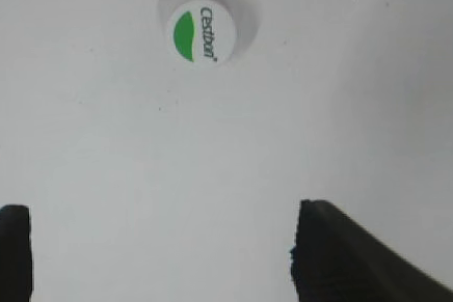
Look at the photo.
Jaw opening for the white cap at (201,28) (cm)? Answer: 3
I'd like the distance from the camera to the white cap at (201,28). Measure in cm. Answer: 21
